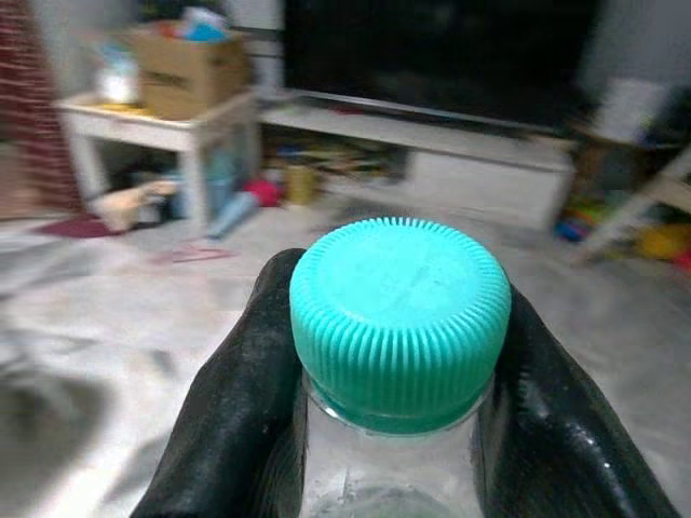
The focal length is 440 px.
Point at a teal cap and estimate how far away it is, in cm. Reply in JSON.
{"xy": [402, 301], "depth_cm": 6.0}
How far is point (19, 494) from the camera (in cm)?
84.0
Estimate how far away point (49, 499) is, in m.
0.837
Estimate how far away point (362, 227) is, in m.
0.072
